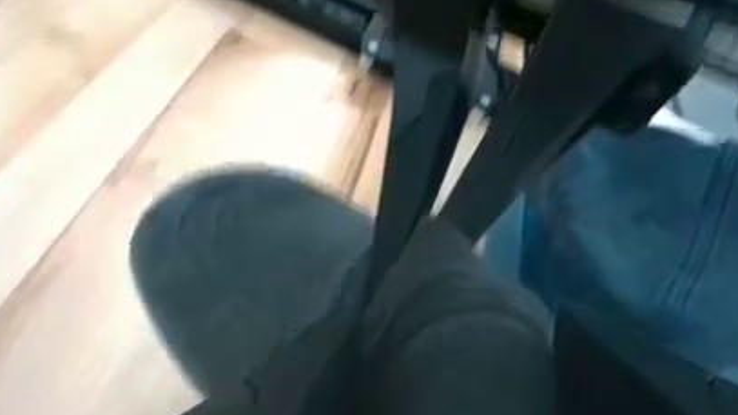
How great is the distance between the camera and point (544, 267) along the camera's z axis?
32.7 cm

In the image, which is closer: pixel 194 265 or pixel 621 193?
pixel 194 265

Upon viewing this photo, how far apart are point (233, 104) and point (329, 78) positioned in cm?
9.2

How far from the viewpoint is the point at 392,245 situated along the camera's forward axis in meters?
0.133

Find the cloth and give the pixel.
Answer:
(376, 348)

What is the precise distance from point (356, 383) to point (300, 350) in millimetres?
15

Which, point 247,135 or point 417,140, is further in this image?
point 247,135

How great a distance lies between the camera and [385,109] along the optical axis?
0.487 m

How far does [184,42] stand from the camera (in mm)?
453

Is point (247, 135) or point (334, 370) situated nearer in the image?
point (334, 370)

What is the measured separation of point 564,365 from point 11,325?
0.898 feet

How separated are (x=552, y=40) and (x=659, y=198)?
0.716 feet

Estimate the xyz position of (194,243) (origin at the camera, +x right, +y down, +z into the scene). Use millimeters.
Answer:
(-49, 10, 170)

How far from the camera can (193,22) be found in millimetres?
472

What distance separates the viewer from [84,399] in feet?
0.890

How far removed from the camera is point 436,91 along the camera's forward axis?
0.131m

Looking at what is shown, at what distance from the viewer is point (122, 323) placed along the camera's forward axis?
300 mm

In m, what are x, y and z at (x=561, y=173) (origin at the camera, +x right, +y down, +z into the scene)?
(0.106, -0.019, 0.317)
